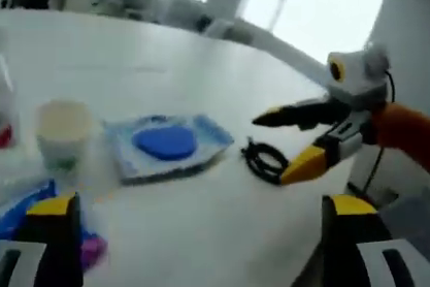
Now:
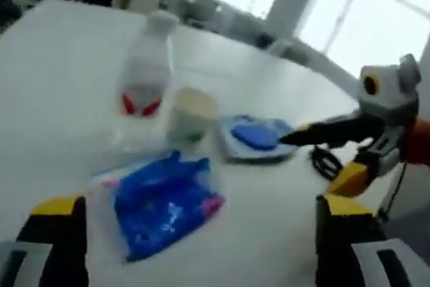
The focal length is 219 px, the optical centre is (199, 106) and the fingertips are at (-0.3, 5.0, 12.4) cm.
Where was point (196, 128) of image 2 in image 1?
[65, 153]
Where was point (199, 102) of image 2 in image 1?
[64, 120]
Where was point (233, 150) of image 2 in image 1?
[131, 168]
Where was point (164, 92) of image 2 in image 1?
[15, 118]
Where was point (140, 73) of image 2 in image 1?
out of view
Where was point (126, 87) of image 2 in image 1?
out of view
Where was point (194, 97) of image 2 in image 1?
[59, 115]
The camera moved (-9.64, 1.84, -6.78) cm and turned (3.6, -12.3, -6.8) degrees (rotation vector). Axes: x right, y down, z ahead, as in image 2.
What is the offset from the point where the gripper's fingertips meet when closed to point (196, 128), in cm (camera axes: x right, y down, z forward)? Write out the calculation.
In image 1: (65, 153)
Lens distortion: too large to triangulate
Depth by eye ~ 27.2 cm
Right of the camera = (x - centre x) * depth / focal length = (196 - 199) * 27.2 / 219 = -0.4 cm
Down from the camera = (y - centre y) * depth / focal length = (128 - 106) * 27.2 / 219 = 2.7 cm
From the fingertips = (right, down, depth) - fingertips = (-0.4, 2.7, 27.2) - (-0.3, 5.0, 12.4) = (-0.1, -2.3, 14.8) cm
Between the fingers? no
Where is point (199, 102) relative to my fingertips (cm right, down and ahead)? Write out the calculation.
In image 1: (64, 120)
Lens distortion: too large to triangulate
Depth by eye ~ 28.9 cm
Right of the camera = (x - centre x) * depth / focal length = (199 - 199) * 28.9 / 219 = 0.0 cm
Down from the camera = (y - centre y) * depth / focal length = (102 - 106) * 28.9 / 219 = -0.5 cm
From the fingertips = (right, down, depth) - fingertips = (0.0, -0.5, 28.9) - (-0.3, 5.0, 12.4) = (0.3, -5.5, 16.5) cm
Between the fingers? no
